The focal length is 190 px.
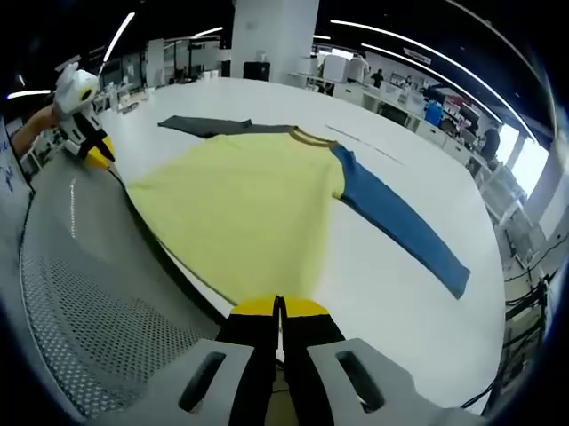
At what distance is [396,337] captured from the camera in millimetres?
157

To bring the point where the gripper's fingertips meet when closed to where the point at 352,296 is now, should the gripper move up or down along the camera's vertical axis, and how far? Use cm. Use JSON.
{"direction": "down", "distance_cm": 4.4}

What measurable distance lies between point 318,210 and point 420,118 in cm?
232.6

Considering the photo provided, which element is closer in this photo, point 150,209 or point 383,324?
point 383,324

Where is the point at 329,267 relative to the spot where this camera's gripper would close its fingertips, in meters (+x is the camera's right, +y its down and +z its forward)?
(0.050, 0.012, 0.096)

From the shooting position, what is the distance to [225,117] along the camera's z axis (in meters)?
0.540

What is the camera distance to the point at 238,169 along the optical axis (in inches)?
13.15

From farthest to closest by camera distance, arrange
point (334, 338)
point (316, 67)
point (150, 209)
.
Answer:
point (316, 67)
point (150, 209)
point (334, 338)

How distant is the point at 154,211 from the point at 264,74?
9.537ft

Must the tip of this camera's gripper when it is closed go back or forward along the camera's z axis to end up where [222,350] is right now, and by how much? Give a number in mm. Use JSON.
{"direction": "back", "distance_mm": 73}

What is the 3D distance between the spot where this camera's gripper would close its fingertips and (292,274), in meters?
0.082

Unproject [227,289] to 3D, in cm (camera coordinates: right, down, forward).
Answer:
(-5.9, 8.4, 19.1)

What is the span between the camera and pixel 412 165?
0.475 metres

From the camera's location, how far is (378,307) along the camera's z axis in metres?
0.187

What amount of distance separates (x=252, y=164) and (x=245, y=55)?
3.269m

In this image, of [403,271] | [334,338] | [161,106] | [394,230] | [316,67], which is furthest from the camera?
[316,67]

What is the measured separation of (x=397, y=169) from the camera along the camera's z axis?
1.420ft

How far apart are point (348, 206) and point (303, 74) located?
2.688 m

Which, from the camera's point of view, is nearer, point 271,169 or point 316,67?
point 271,169

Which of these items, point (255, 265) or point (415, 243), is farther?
point (415, 243)

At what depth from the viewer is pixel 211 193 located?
0.285 meters

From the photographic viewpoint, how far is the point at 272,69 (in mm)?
2279

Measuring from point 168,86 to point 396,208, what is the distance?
1914mm

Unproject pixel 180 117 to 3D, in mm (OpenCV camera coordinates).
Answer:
(-356, -341, 534)

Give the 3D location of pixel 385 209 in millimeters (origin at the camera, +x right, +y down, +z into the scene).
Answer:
(192, -9, 308)

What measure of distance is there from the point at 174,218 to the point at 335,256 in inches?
9.20

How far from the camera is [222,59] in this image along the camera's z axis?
267.4 cm
